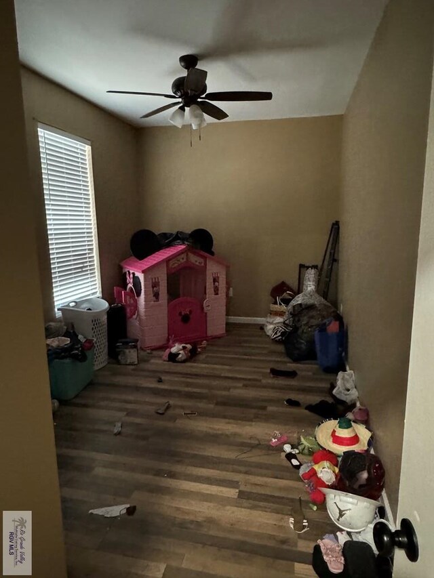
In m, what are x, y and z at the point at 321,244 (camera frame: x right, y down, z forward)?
(1.27, -0.54, 4.25)

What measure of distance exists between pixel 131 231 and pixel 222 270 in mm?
1320

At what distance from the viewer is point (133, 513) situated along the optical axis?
1.64 meters

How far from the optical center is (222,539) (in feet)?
4.91

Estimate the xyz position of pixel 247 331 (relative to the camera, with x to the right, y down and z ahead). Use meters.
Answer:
(0.39, 0.53, 4.36)

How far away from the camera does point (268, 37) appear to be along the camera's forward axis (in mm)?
2271

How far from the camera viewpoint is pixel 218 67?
271 centimetres

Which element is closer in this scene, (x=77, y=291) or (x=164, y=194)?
(x=77, y=291)

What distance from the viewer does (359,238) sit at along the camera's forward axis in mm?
2508

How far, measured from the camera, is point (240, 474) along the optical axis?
6.17 ft

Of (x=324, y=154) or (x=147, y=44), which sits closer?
(x=147, y=44)

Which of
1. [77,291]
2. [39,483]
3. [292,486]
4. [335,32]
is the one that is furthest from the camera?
[77,291]

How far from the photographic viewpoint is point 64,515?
1.63 metres

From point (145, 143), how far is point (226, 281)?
2.08 m

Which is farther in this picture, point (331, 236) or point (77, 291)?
point (331, 236)

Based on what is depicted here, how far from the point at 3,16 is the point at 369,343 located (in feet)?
7.12

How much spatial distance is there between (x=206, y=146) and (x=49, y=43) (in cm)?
224

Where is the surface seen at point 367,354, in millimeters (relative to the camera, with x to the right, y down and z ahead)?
(947, 411, 2189)

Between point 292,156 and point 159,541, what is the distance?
3928 mm

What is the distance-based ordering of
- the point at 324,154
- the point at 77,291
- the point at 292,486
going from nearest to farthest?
the point at 292,486 < the point at 77,291 < the point at 324,154

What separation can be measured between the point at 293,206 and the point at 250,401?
254cm

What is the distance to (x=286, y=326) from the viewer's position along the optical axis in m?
3.85

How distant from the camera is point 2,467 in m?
0.89
